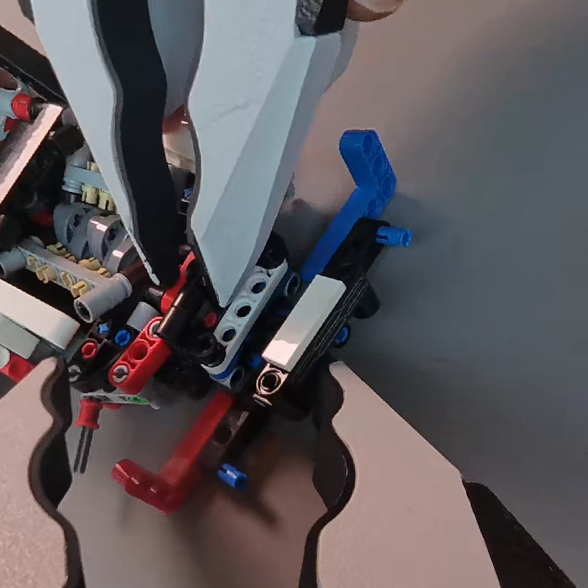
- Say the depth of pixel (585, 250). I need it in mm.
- Its depth is about 159 mm.
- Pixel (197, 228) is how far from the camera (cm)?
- The depth is 12.5 cm.
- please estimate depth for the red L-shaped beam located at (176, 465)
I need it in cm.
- Approximately 14.0 cm.
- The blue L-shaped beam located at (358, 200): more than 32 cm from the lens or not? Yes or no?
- no
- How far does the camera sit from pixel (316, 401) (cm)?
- Looks like 13.4 cm.
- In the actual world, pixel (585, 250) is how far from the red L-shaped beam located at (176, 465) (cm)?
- roughly 12.0 cm
